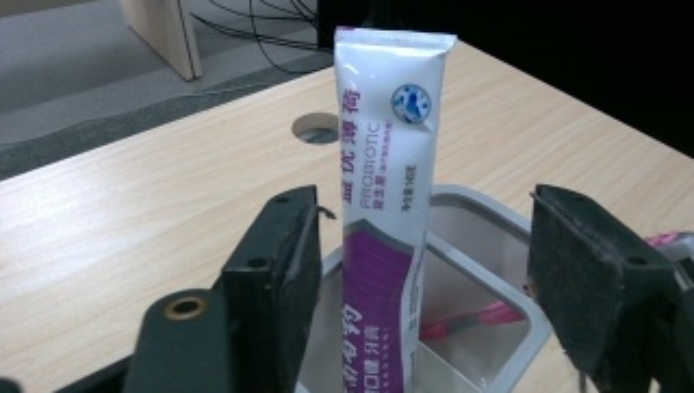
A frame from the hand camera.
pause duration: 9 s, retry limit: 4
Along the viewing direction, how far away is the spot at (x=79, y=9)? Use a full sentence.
Judging by eye, the spot at (x=79, y=9) is 2.114 m from the camera.
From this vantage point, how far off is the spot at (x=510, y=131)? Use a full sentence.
The spot at (x=510, y=131) lies at roughly 0.434 m from the camera.
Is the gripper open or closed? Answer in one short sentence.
The gripper is open, with its jaws spread apart.
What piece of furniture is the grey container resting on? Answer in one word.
Table
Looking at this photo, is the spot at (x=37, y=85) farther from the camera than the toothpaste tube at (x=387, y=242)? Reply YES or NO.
YES
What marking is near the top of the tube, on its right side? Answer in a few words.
A round blue emblem
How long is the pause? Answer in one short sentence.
The pause lasts 9 seconds.
